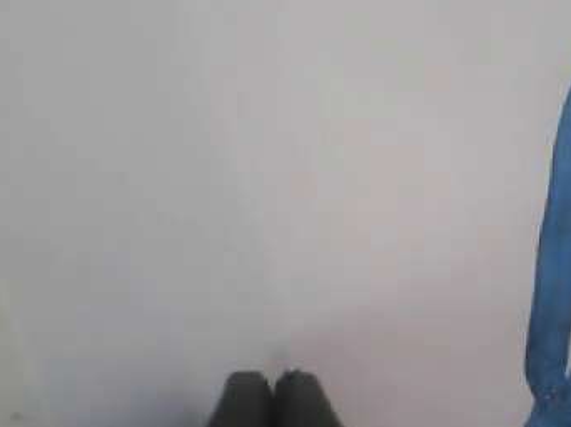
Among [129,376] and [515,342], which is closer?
[129,376]

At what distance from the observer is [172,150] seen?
128 millimetres

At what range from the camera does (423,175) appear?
15.5 centimetres

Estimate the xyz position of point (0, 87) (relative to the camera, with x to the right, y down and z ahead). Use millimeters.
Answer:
(-40, -18, 115)

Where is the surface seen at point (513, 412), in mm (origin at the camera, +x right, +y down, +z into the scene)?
(44, 39, 163)

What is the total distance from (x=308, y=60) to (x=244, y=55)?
1.3 cm

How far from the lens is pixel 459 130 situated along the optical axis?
16.1 cm

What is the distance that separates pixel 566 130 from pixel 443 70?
1.42 inches

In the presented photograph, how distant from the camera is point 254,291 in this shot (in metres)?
0.133

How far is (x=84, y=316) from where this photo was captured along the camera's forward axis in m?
0.118

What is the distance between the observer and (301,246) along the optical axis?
0.456ft

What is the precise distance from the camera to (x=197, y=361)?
0.127m

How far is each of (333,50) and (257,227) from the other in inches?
1.42

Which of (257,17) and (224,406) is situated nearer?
(224,406)

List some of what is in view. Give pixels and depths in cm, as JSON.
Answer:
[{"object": "blue triangle", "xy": [568, 185], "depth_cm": 17.7}, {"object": "paper", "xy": [232, 102], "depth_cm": 13.4}]

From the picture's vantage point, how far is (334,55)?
5.78 inches

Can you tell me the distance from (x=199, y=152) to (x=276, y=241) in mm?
20

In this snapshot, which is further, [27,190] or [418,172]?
[418,172]
